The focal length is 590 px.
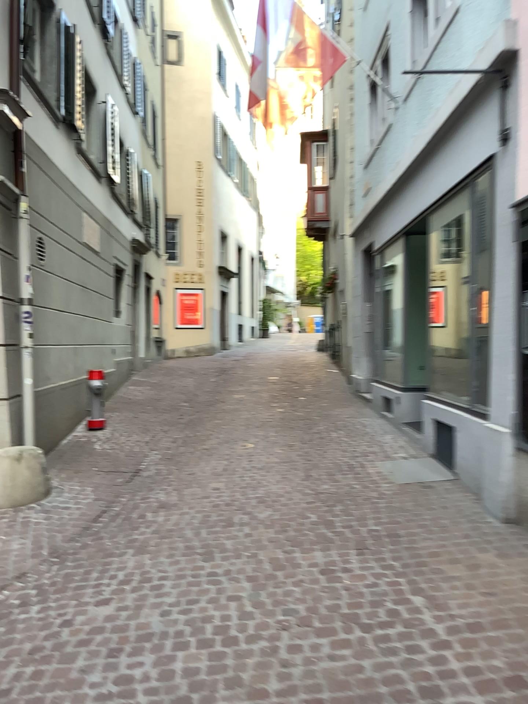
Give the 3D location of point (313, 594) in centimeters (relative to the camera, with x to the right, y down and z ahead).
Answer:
(26, 128, 304)

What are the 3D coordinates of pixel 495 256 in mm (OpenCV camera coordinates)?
(1593, -608, 4055)

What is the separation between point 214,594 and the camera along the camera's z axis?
316 centimetres

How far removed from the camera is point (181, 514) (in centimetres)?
448

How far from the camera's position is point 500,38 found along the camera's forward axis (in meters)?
4.00

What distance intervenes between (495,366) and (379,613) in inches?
77.3

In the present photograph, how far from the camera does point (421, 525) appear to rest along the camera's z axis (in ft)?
12.6

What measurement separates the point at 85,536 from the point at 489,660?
2819 millimetres

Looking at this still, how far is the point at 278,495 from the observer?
470 centimetres

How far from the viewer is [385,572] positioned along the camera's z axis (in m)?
3.21

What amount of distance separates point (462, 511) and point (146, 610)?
220cm

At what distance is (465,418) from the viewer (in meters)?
4.51

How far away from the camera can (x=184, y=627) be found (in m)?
2.85

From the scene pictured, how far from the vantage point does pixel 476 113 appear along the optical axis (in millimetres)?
4527

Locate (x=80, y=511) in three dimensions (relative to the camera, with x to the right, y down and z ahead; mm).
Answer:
(-1449, 1323, 4676)

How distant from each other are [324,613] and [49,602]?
1536 mm

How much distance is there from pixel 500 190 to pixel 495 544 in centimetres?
231
